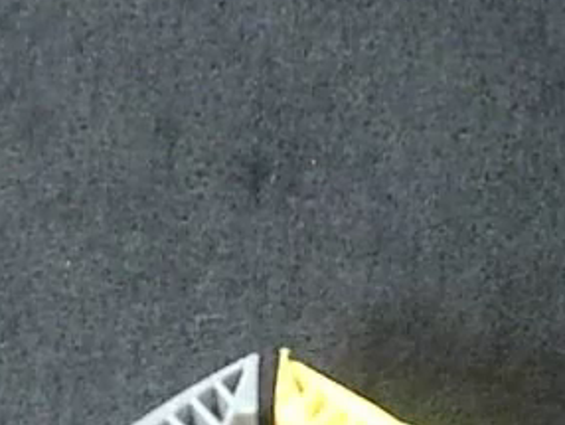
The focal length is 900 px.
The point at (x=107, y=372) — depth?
approximately 14.8 centimeters

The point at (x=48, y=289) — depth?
approximately 15.4 centimeters

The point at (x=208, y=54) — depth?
approximately 15.5 centimeters

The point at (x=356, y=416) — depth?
approximately 11.1 centimeters

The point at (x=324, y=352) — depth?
approximately 14.1 centimeters

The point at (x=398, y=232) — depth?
approximately 14.3 centimeters

